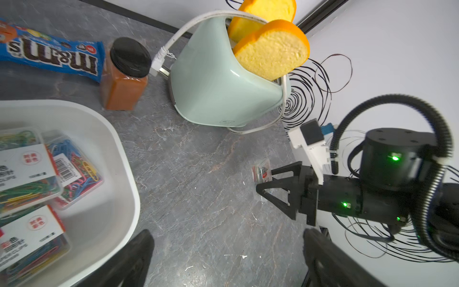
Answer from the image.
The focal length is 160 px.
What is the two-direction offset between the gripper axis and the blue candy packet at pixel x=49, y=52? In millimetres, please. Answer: 230 millimetres to the left, then 95 millimetres up
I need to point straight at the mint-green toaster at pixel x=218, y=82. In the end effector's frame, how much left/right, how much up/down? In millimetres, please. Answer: 15 millimetres to the left, then 57 millimetres up
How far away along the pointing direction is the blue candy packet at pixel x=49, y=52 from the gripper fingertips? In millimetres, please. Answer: 173 millimetres
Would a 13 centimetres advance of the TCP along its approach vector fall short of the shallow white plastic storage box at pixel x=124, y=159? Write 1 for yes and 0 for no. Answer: 0
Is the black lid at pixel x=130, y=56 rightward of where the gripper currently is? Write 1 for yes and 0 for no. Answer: 0
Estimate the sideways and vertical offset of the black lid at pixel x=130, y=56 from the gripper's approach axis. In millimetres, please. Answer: 115 millimetres to the left, then 90 millimetres up
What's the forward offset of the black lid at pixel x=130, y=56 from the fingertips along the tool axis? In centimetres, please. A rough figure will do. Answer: 15 centimetres
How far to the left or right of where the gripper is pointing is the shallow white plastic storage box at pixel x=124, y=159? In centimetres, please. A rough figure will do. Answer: 12 centimetres to the left
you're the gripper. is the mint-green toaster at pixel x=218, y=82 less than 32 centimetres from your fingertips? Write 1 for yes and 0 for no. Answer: 1
